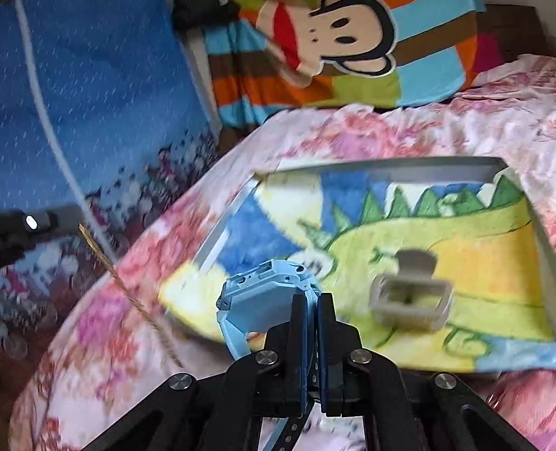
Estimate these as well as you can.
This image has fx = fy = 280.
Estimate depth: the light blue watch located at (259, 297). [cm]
It's roughly 13.3 cm from the lens.
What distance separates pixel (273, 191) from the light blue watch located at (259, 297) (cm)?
It comes to 27.4 cm.
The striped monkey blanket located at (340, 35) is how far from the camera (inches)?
The striped monkey blanket located at (340, 35) sits about 44.4 in away.
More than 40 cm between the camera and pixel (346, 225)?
Nope.
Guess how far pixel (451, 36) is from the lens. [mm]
Depth: 815 mm.
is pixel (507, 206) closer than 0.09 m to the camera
Nope.
